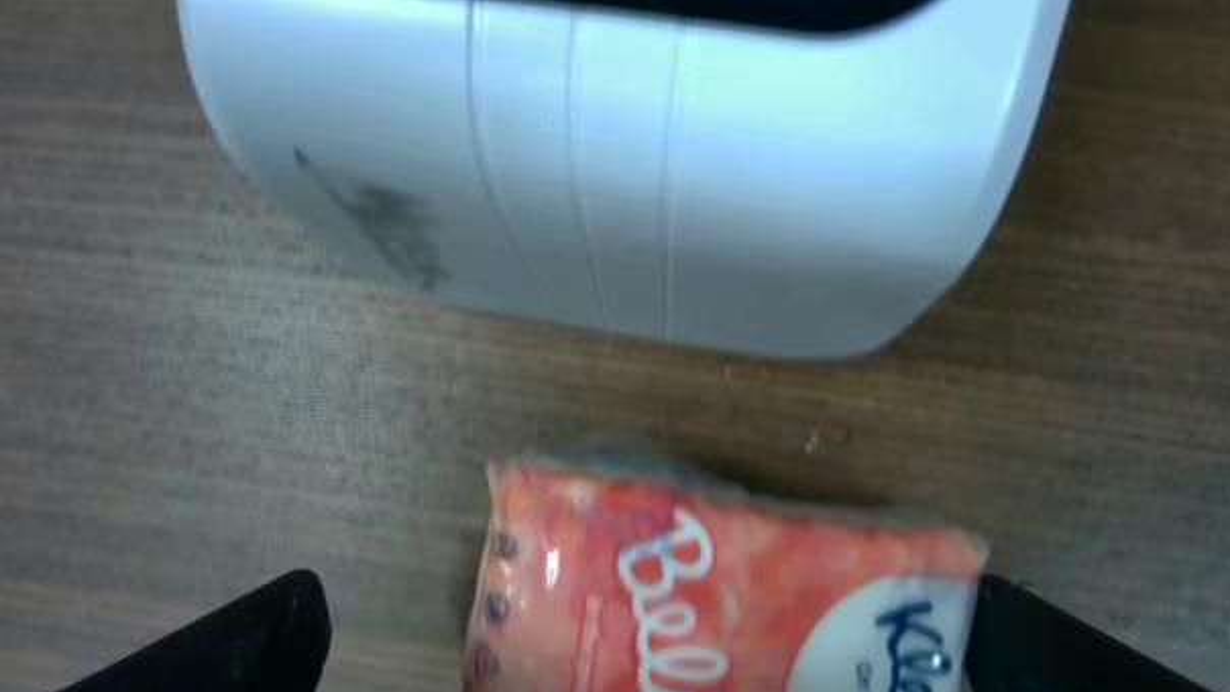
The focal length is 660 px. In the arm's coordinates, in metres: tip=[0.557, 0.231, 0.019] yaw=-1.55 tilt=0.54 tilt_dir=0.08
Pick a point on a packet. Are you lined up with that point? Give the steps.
Packet: at (689, 609)
Where the gripper would land: (643, 604)
Error right in the image: about 0.006 m
Error up in the image: about 0.001 m
Image right, in the arm's axes = (cos(yaw), sin(yaw)) = (cos(-1.55), sin(-1.55)) = (0.021, -1.000)
Image up, in the arm's axes = (-sin(yaw), cos(yaw)) = (1.000, 0.021)
Move = error right * image right + error up * image up = 0.006 * (0.021, -1.000) + 0.001 * (1.000, 0.021) = (0.001, -0.006) m
Target = tip + move = (0.557, 0.231) + (0.001, -0.006) = (0.558, 0.225) m
Distance to move = sqrt(0.001^2 + (-0.006)^2) = 0.006 m
Lined up (within 0.02 m)? 0.006 < 0.02, so yes
